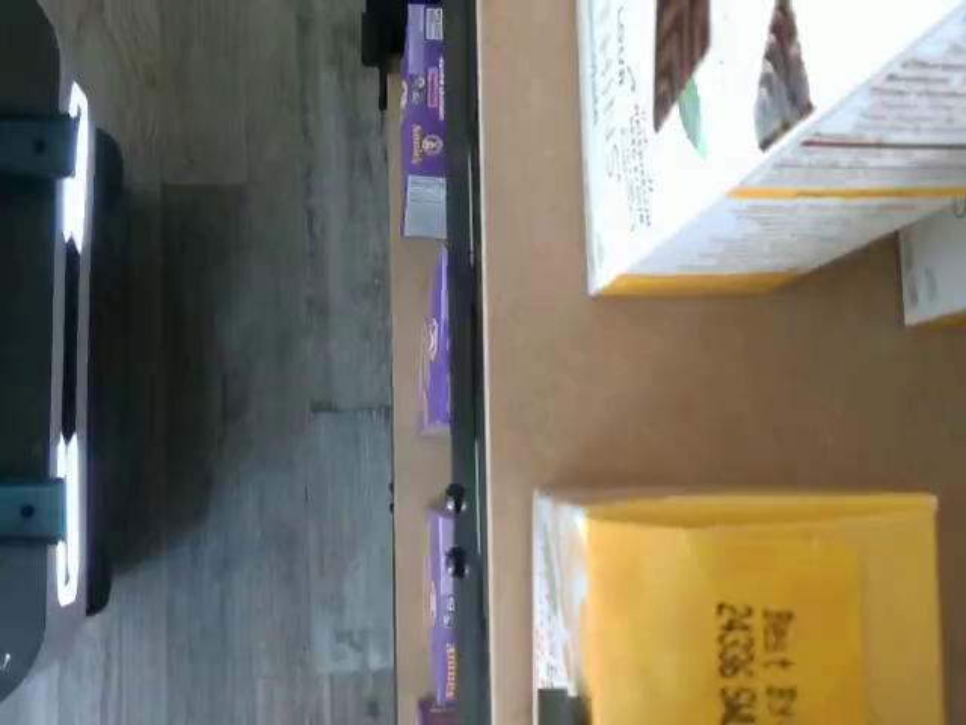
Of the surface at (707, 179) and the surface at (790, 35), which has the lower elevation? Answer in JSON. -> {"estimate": "surface at (707, 179)"}
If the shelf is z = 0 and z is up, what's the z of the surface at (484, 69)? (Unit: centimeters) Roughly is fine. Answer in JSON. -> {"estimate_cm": 0}
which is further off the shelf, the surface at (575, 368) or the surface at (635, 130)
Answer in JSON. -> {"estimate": "surface at (635, 130)"}
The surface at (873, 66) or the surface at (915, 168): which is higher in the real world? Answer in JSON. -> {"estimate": "surface at (873, 66)"}
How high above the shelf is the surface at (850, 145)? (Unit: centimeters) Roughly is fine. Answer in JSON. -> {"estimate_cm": 12}
